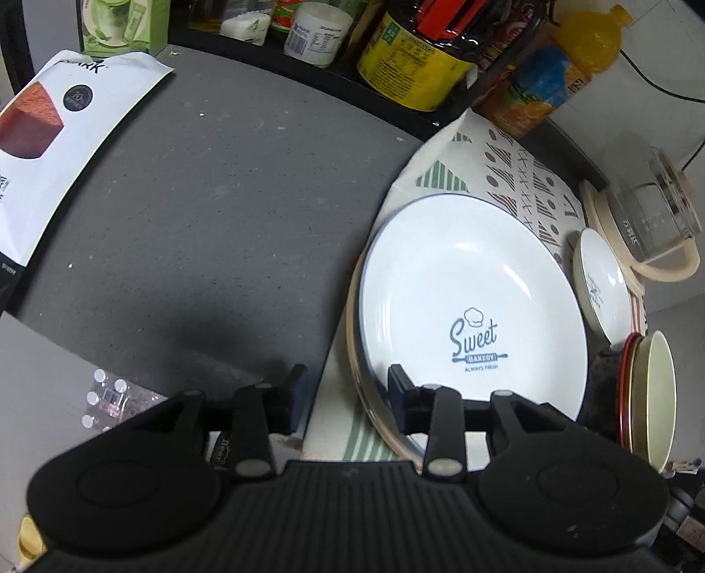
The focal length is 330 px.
depth to point [374, 500]:
0.051 m
point [572, 227] camera distance:
0.399 m
point [601, 217]/point [554, 288] closer to camera:
point [554, 288]
measured distance point [601, 217] to point [374, 500]:
0.573 m
lens-to-point [84, 419] distance:
0.138 m
which nearer point [610, 329] vs point [453, 462]:
point [453, 462]
point [572, 227]–point [610, 329] distance:
0.163 m
measured distance point [453, 462] to point [554, 288]:
0.232 m
